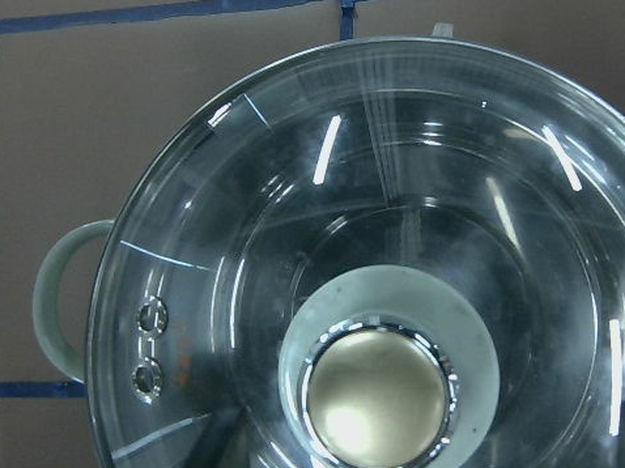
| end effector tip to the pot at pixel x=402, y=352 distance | 0.019 metres |
